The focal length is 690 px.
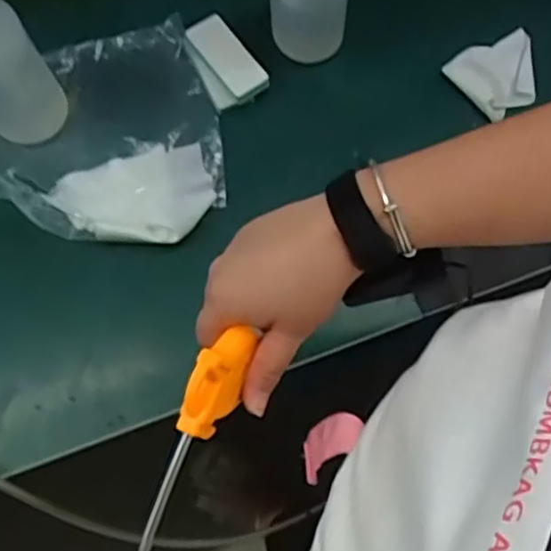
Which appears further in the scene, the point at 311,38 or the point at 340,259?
the point at 311,38

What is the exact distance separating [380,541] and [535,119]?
24.1 cm

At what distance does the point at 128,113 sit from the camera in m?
0.711

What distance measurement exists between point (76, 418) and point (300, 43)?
434 mm

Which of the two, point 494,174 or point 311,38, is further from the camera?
point 311,38

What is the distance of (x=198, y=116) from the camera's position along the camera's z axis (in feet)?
2.312

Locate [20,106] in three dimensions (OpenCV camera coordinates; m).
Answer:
(-0.227, -0.153, 0.648)

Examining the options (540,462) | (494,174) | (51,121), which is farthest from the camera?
(51,121)

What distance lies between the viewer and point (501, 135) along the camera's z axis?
385mm

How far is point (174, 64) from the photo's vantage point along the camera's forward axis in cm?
72.4

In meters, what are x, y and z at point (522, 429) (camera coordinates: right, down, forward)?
(0.091, 0.057, 0.244)

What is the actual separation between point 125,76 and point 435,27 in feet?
1.510

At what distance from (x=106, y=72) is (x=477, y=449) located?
58.7 cm

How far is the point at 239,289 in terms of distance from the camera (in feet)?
1.327

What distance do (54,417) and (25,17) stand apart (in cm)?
64.3

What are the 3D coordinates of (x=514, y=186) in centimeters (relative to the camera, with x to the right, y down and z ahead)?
(13.4, -5.0, 37.3)

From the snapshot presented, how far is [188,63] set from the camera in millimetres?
721

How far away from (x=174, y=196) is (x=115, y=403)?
0.211m

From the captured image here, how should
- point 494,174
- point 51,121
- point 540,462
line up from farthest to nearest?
point 51,121
point 494,174
point 540,462

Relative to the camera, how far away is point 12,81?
2.044 ft

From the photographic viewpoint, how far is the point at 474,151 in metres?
0.387

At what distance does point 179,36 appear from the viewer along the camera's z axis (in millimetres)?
717
